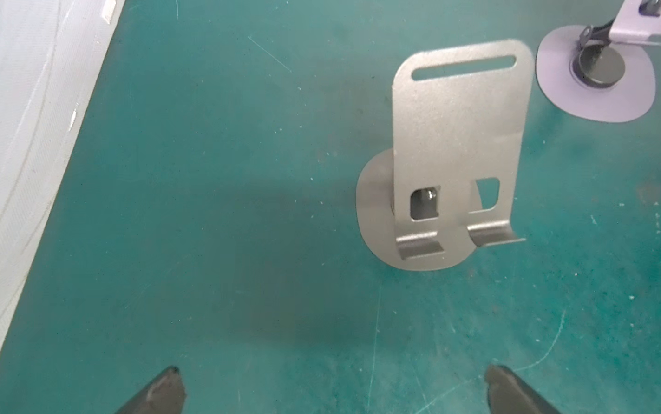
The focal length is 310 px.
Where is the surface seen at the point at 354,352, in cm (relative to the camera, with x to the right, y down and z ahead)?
(1.4, 8.0, 18.2)

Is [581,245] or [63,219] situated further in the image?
[63,219]

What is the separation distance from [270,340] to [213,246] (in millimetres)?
69

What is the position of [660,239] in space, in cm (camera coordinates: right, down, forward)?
(20.6, 1.9, 19.2)

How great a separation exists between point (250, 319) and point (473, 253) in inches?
5.70

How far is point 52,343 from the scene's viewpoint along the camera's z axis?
0.641 feet

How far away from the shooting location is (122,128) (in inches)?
9.70

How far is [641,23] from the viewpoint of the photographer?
17.5cm

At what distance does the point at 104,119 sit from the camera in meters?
0.250

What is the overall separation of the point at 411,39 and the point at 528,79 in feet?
0.503

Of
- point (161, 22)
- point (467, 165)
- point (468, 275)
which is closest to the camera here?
point (467, 165)

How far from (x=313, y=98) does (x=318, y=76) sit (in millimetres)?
20

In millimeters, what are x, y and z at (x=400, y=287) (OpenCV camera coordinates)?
(44, 47, 193)

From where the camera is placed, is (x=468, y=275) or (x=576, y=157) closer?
(x=468, y=275)

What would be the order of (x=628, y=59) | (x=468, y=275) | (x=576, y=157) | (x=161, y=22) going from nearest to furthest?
(x=468, y=275) < (x=576, y=157) < (x=628, y=59) < (x=161, y=22)

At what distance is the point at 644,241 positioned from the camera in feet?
0.631

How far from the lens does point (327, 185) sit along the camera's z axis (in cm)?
21.9

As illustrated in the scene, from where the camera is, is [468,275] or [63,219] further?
[63,219]

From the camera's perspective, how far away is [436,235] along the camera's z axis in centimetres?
15.3

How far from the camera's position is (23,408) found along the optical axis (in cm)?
18.4

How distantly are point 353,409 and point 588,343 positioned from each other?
139mm

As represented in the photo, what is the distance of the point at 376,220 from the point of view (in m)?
0.208

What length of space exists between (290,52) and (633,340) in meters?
0.293
